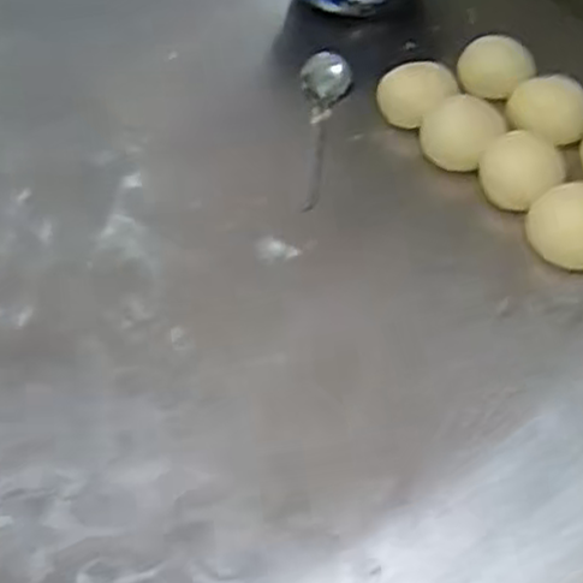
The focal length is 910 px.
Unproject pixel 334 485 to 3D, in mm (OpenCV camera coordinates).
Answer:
(24, 104, 498)

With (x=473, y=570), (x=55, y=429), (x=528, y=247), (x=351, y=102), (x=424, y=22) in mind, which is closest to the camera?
(x=473, y=570)

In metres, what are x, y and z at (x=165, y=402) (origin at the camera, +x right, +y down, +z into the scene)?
(-0.071, 0.062, 0.533)

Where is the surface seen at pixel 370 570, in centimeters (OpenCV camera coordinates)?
(4.0, 13.8, 46.1)

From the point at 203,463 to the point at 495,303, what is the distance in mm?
205

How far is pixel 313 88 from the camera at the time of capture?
735 mm

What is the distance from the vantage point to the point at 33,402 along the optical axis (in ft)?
1.779

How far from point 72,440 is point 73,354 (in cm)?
6.3

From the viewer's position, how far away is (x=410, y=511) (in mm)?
482

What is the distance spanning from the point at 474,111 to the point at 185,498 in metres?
0.353

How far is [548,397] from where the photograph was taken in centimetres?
52.3

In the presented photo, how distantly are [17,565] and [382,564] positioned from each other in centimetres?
18.0

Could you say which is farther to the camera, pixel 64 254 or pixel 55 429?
pixel 64 254

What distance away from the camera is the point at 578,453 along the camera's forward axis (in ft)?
1.623

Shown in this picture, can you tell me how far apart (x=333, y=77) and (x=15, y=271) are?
0.297 meters

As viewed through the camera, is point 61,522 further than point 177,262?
No

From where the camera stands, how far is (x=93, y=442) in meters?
0.520

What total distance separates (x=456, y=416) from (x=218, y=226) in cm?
22.0

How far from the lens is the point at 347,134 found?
714mm

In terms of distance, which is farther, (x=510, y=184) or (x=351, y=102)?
(x=351, y=102)

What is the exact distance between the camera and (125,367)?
1.818 ft

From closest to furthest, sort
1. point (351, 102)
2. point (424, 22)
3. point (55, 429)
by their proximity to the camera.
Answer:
point (55, 429)
point (351, 102)
point (424, 22)

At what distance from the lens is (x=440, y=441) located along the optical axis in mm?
508
